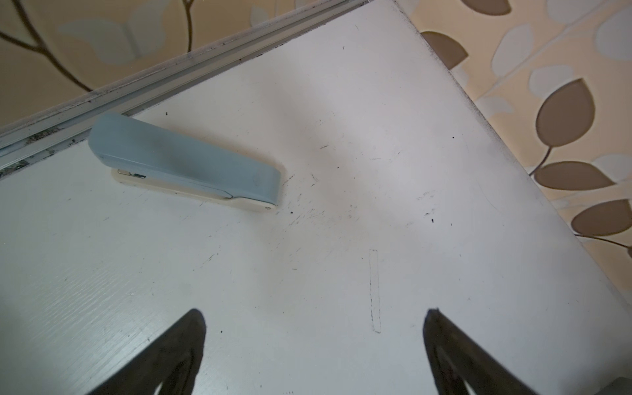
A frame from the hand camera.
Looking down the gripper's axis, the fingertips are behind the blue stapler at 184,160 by 11.5 cm.
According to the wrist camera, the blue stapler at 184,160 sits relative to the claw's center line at 3.1 cm up.
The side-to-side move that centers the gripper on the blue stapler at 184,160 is 10.6 cm to the left.
